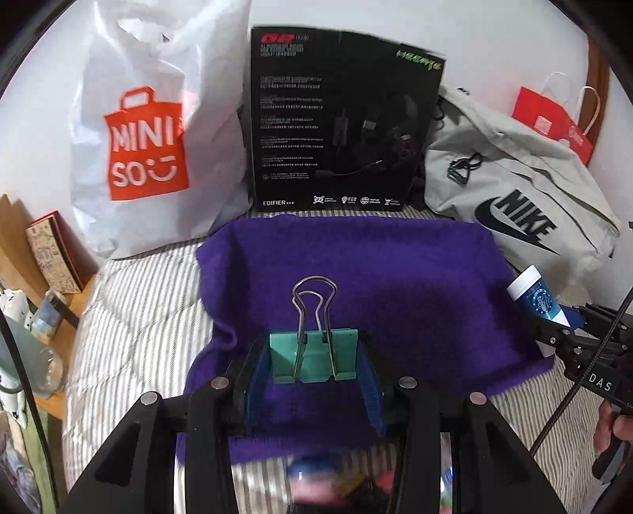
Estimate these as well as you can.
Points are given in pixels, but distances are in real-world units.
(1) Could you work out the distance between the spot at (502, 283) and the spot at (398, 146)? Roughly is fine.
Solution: 21 cm.
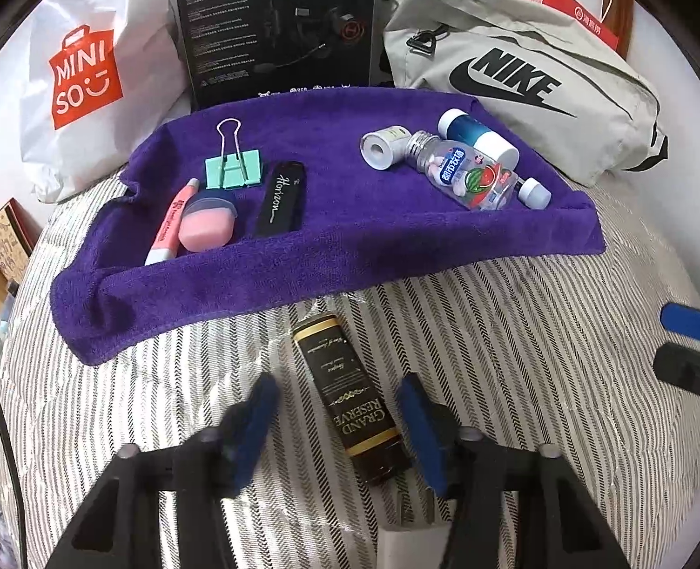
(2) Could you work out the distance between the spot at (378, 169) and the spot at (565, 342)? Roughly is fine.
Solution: 18 cm.
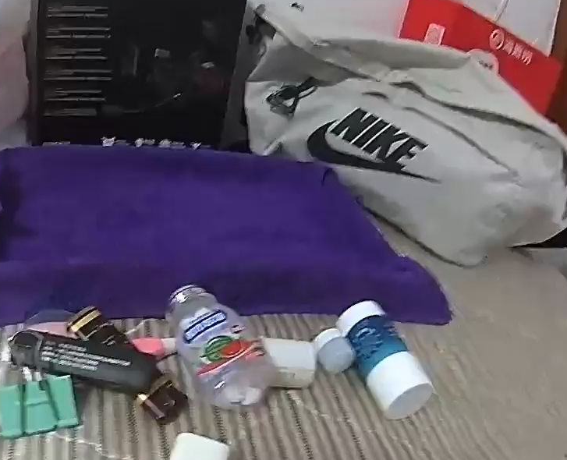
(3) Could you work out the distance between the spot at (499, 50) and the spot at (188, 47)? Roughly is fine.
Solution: 41 cm.
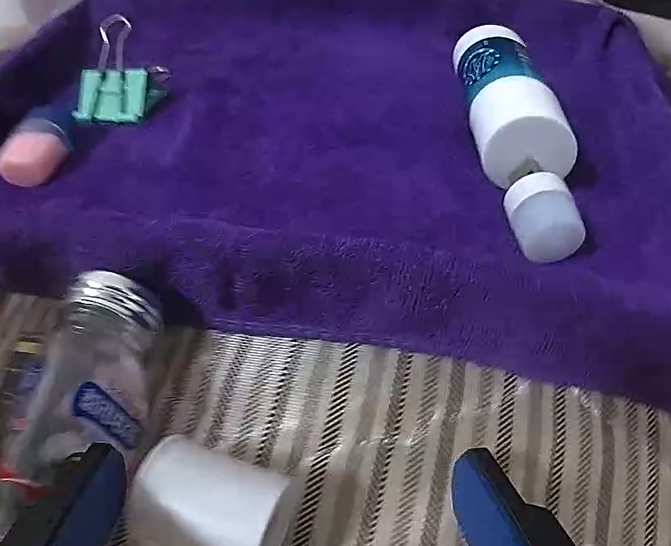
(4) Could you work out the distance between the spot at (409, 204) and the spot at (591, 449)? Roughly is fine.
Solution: 10 cm.
